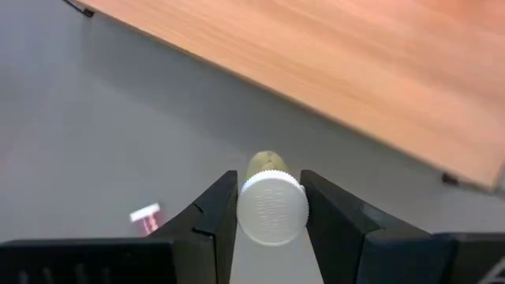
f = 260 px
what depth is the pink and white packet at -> 0.245 meters
